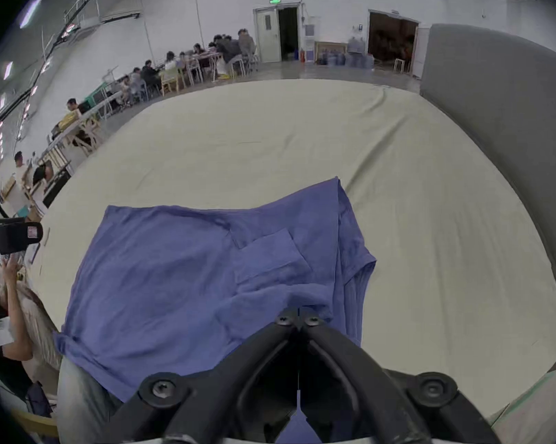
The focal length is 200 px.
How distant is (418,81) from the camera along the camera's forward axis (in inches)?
142.14

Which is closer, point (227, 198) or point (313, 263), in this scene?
point (313, 263)

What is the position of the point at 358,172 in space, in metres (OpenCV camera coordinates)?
(0.162, -0.102, 0.368)

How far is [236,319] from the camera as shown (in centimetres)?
21.7

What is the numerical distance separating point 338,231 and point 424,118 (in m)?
0.704

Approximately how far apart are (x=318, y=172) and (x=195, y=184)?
0.876 ft

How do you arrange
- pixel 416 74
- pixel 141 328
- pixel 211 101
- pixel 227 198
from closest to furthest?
pixel 141 328, pixel 227 198, pixel 211 101, pixel 416 74

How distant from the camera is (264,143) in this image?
477 millimetres

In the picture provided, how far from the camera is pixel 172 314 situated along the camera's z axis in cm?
23.3

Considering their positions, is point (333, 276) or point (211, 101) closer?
point (333, 276)

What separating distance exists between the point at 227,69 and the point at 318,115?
456.4 centimetres

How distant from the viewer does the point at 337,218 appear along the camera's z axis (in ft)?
0.934

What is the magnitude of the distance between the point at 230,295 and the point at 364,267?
18.2cm

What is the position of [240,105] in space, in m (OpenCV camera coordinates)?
(-0.166, -0.481, 0.716)

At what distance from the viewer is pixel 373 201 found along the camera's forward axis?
0.317m

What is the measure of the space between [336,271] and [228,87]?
129.1 cm

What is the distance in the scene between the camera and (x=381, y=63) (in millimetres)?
4602

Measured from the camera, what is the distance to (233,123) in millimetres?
596

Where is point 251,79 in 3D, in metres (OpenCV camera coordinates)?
(-0.653, -3.162, 3.591)

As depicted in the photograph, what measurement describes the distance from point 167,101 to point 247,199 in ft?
4.633

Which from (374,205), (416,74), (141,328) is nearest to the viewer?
(141,328)

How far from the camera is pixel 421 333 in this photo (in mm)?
176

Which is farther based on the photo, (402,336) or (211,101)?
(211,101)
